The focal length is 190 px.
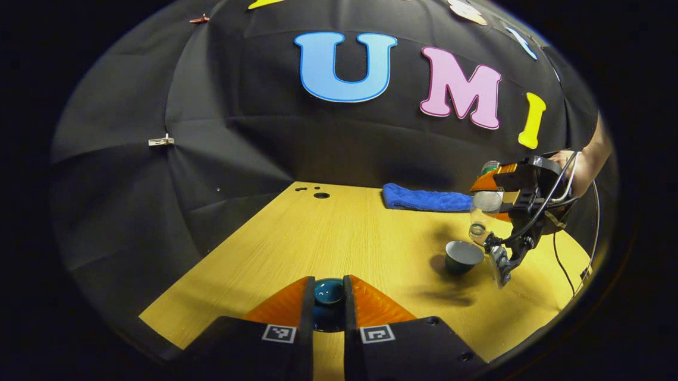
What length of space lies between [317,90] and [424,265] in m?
0.609

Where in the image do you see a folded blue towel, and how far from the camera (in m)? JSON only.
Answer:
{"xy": [426, 200], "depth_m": 0.608}

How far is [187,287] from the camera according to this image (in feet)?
0.588

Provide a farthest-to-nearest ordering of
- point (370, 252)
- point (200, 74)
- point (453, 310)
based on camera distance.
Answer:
point (200, 74) > point (370, 252) > point (453, 310)

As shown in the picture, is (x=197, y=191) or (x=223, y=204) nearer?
(x=197, y=191)

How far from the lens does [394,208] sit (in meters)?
0.564

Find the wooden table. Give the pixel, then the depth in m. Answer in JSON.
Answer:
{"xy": [348, 235], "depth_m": 0.406}

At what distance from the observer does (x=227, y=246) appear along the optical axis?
0.308 metres

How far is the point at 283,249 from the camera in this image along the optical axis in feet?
1.091

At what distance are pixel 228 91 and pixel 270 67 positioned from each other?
0.611ft

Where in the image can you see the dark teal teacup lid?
(328, 298)

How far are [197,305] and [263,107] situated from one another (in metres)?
0.658

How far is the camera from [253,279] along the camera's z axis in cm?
24.0

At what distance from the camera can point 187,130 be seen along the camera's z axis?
18.27 inches

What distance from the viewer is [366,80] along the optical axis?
498 mm

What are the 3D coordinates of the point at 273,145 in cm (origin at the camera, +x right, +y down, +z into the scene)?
(-23.6, -18.9, 64.2)

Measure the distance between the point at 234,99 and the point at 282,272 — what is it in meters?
0.659

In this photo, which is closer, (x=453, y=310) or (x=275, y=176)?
(x=453, y=310)

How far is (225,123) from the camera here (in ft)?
1.865

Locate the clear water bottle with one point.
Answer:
(481,216)

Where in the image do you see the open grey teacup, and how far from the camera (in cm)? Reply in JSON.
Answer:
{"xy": [463, 256], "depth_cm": 27.6}

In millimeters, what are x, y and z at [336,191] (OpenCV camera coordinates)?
(-7, 3, 679)
